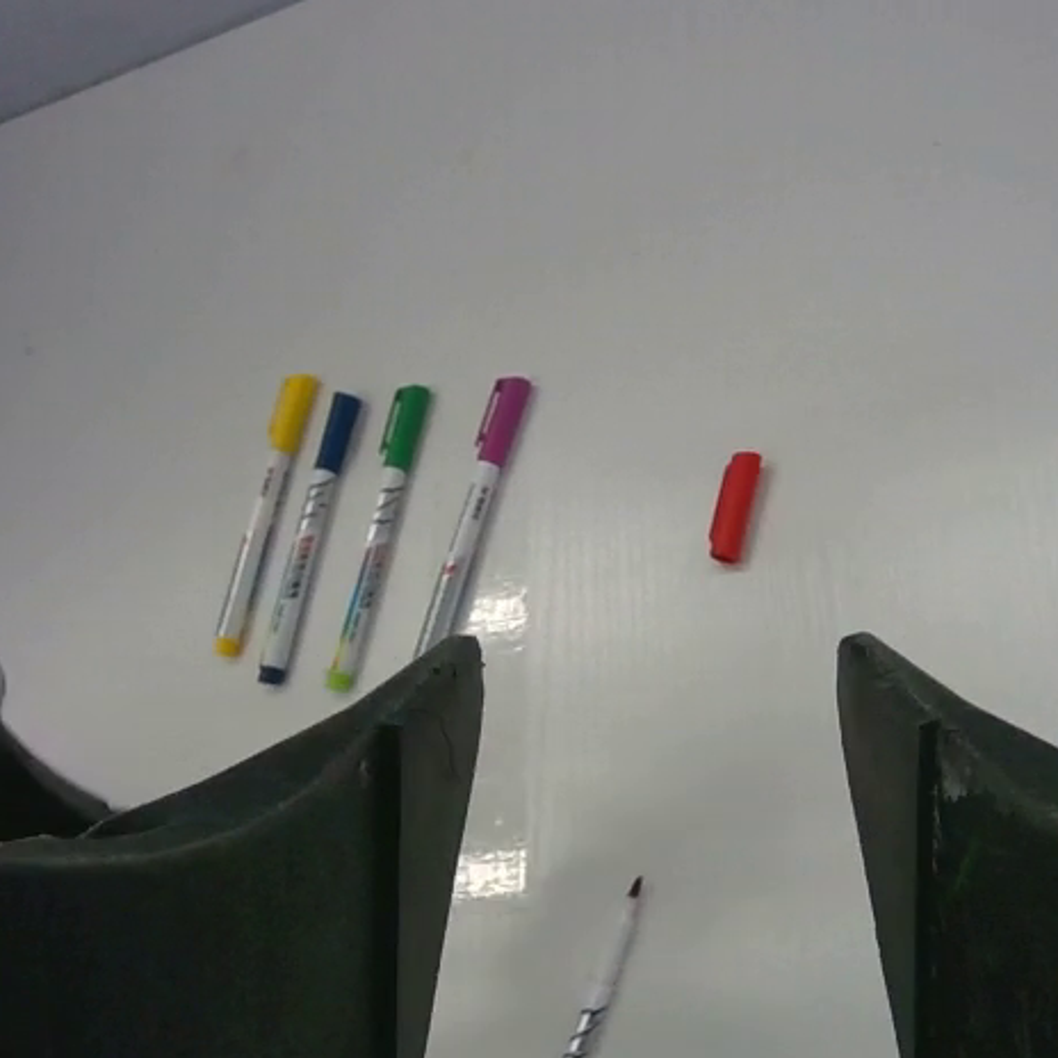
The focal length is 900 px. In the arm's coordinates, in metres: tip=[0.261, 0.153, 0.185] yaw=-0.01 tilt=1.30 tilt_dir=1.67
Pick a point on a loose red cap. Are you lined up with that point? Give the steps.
Loose red cap: at (735, 505)
Spot straight below the gripper: (856, 787)
Error right in the picture ≈ -0.034 m
Error up in the picture ≈ 0.104 m
Picture right, in the arm's axes = (cos(yaw), sin(yaw)) = (cos(-0.01), sin(-0.01)) = (1.000, -0.010)
Picture up, in the arm's axes = (-sin(yaw), cos(yaw)) = (0.010, 1.000)
Move = error right * picture right + error up * picture up = -0.034 * (1.000, -0.010) + 0.104 * (0.010, 1.000) = (-0.033, 0.104) m
Target = tip + move = (0.261, 0.153) + (-0.033, 0.104) = (0.228, 0.257) m
Distance to move = sqrt((-0.033)^2 + 0.104^2) = 0.109 m
Lined up (within 0.02 m)? 0.109 >= 0.02, so no
